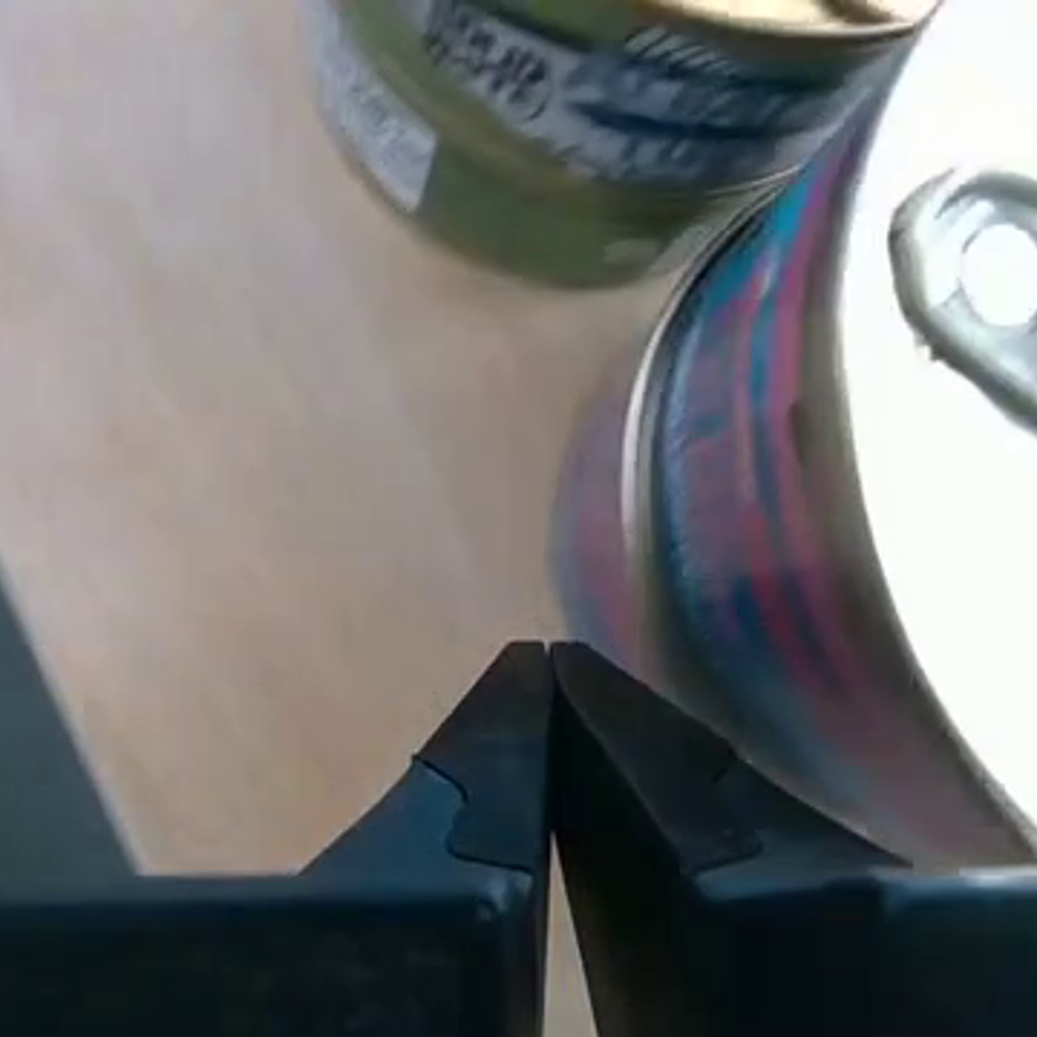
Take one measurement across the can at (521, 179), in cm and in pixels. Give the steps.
Real size ≈ 5.7 cm
Edge pixels: (323, 99), (694, 249)
Apparent size = sqrt((694 - 323)^2 + (249 - 99)^2) = 400 px
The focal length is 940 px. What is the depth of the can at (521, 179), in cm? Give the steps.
Distance from the camera = focal length * real size / apparent size = 940 * 5.7 / 400 = 13.4 cm
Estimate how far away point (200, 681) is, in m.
0.131
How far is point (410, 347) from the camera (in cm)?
14.2
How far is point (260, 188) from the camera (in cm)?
14.2
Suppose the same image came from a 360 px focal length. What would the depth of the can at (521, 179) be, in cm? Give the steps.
Distance from the camera = focal length * real size / apparent size = 360 * 5.7 / 400 = 5.1 cm
